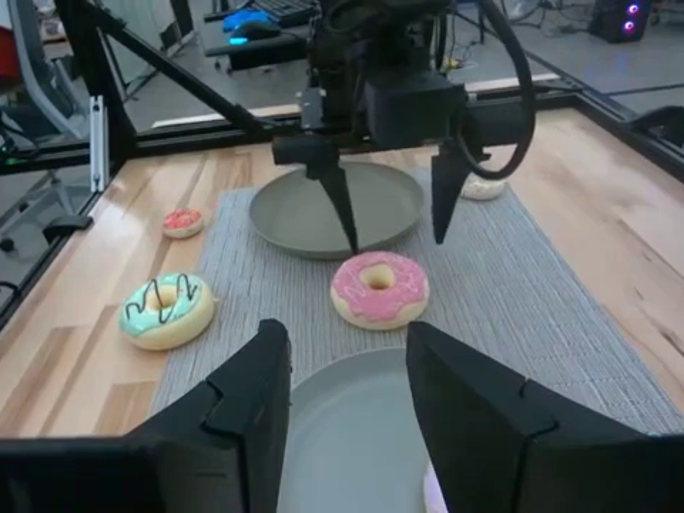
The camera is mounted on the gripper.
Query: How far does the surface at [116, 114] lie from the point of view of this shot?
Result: Around 69.6cm.
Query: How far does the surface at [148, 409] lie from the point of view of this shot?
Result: Around 33.6cm.
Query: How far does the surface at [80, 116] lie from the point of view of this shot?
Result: Around 207.2cm.
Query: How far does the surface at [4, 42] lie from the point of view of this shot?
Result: Around 173.4cm.
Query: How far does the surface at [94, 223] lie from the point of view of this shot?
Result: Around 57.4cm.
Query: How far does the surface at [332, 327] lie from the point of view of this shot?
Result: Around 39.5cm.
